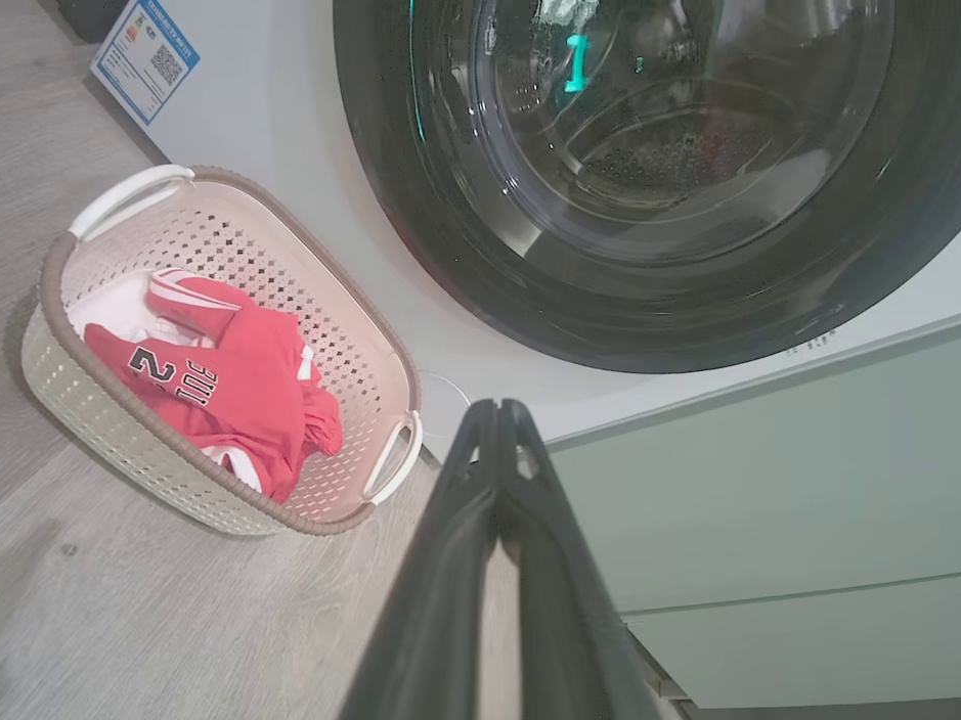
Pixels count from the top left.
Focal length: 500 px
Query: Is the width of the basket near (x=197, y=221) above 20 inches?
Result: no
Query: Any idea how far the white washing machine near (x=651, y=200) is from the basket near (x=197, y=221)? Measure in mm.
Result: 430 millimetres
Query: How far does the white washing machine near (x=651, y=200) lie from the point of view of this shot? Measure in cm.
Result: 47.4 centimetres
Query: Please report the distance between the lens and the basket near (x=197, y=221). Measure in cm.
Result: 46.4 centimetres
